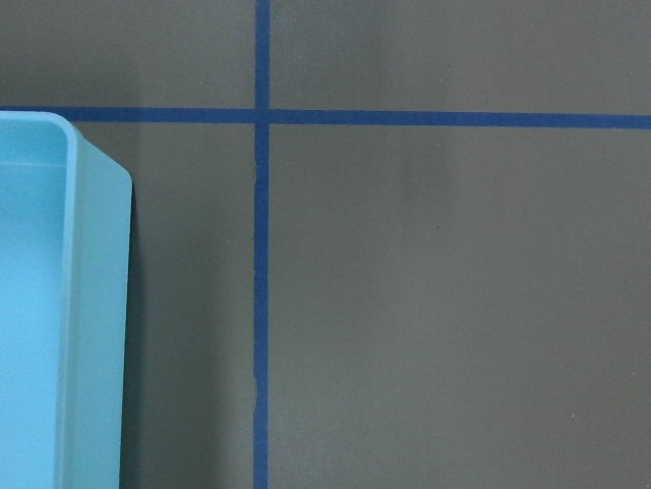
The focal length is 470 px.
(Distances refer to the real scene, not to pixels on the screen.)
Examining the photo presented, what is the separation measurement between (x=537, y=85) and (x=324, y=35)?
0.521 feet

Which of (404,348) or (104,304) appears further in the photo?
(404,348)

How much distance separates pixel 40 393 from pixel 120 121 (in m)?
0.193

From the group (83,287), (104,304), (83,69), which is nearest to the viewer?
(83,287)

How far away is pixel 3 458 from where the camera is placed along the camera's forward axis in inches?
12.37

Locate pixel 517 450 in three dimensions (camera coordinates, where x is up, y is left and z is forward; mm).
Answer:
(-152, -140, 342)

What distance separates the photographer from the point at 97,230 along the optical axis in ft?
0.840

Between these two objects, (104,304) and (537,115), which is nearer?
(104,304)

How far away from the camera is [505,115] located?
1.119ft

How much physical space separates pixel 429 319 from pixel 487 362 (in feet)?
0.174

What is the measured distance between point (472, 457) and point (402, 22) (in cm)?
31.8

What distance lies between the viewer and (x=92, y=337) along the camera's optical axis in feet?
0.837

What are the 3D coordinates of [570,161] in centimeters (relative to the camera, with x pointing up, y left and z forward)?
(6.0, -17.9, 34.4)

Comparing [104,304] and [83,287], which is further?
[104,304]

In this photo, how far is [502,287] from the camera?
1.119 feet

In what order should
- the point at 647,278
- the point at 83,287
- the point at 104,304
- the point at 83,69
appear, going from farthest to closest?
the point at 647,278 > the point at 83,69 > the point at 104,304 > the point at 83,287

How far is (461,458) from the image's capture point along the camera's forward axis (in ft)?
1.113

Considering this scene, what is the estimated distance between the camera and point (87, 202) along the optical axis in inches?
9.45

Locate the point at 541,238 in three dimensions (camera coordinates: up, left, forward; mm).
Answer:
(3, -158, 343)

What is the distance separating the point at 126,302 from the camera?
326mm

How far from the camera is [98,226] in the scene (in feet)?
0.845

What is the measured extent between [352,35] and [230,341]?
23.4 centimetres

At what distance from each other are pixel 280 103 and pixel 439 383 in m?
0.230
